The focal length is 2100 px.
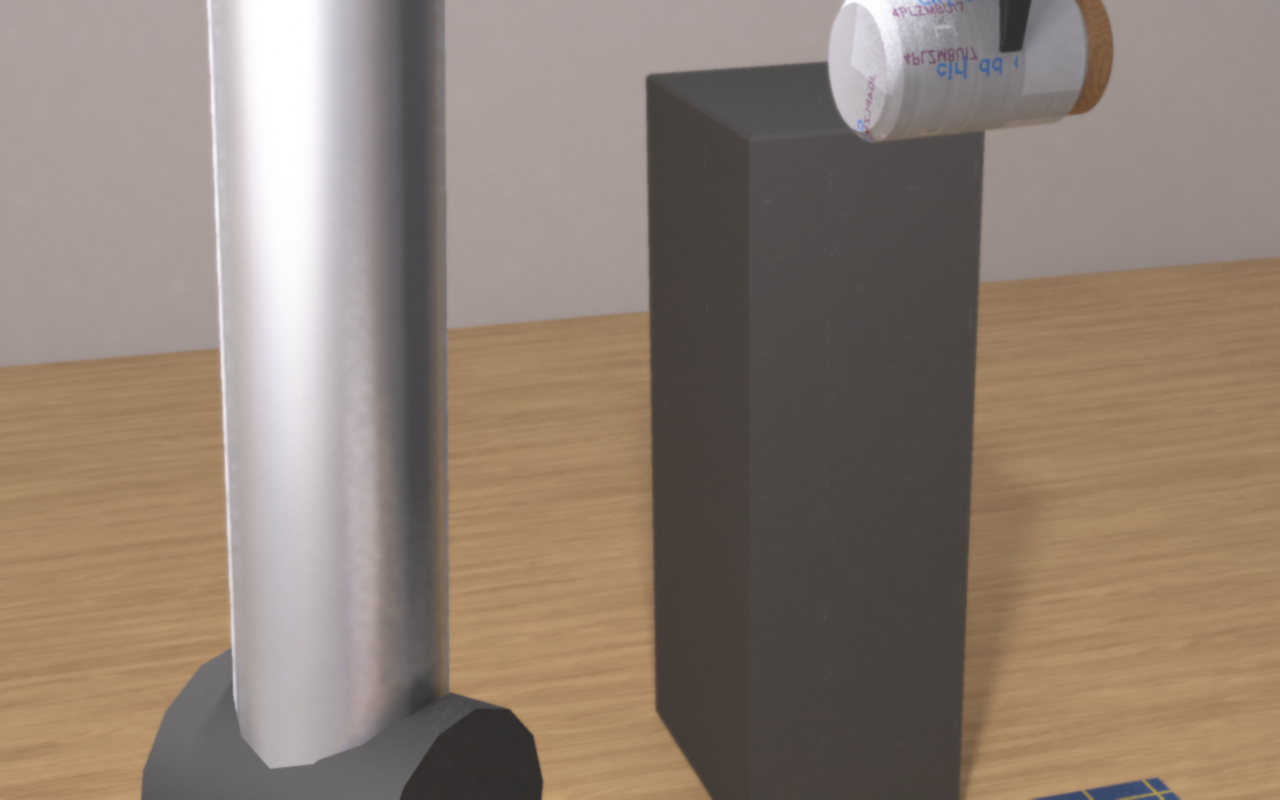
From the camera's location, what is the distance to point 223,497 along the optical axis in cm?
319.0

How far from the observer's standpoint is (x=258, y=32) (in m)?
0.61

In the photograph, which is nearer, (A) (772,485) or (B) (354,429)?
(B) (354,429)

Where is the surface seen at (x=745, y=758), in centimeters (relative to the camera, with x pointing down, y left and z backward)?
(37.1, -10.9, -217.3)

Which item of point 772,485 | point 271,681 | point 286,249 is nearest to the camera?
point 286,249

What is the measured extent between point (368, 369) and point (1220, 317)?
11.587 feet

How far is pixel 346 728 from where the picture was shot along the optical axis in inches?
26.50

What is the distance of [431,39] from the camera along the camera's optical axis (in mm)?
634

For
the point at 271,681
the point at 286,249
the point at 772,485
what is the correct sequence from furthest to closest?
the point at 772,485, the point at 271,681, the point at 286,249

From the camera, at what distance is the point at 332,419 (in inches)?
25.36

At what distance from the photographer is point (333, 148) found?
24.46 inches

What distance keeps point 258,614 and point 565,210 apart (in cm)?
332.2

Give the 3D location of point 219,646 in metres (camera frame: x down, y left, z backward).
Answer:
(0.318, 0.542, -2.703)

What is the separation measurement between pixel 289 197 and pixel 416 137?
43mm

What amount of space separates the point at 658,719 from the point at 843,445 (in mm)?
567

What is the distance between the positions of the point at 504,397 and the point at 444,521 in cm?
292.1

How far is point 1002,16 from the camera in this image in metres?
1.03

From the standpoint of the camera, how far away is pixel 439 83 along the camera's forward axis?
2.118ft

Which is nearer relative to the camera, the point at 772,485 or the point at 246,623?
the point at 246,623

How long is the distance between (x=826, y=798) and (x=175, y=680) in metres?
0.88

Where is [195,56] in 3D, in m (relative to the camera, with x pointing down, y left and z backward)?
(-0.608, 0.787, -3.713)

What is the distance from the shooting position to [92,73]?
12.078 feet
